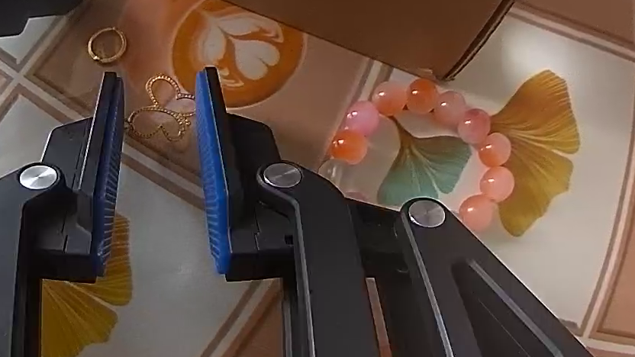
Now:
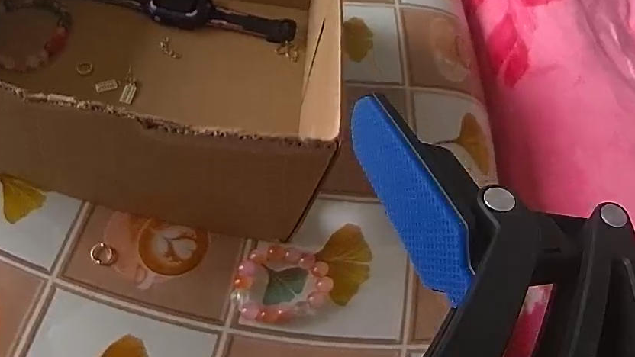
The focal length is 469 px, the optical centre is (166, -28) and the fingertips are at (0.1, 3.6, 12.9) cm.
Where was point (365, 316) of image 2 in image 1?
[546, 265]
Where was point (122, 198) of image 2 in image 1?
out of view
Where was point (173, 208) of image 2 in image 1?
out of view
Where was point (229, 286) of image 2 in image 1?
[322, 148]
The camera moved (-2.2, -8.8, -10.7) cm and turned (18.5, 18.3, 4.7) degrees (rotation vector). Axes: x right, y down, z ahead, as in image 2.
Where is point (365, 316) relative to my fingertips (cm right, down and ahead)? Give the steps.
Match in image 1: (546, 265)
Lens distortion: too large to triangulate
Estimated depth ≈ 18.5 cm
Right of the camera ≈ 10.7 cm
Down from the camera ≈ 18.5 cm
Offset = (right, down, depth) − fingertips = (10.7, 18.5, 18.5) − (0.1, 3.6, 12.9) = (10.6, 14.9, 5.6) cm
If I closed now, would that point be between the fingertips? no
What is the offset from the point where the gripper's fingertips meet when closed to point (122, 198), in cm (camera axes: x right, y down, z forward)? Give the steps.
Match in image 1: out of view, so can't triangulate
Estimated depth ≈ 23.5 cm
Right of the camera ≈ -2.4 cm
Down from the camera ≈ 12.4 cm
Offset = (right, down, depth) − fingertips = (-2.4, 12.4, 23.5) − (0.1, 3.6, 12.9) = (-2.5, 8.8, 10.6) cm
If I closed now, would that point be between the fingertips? no
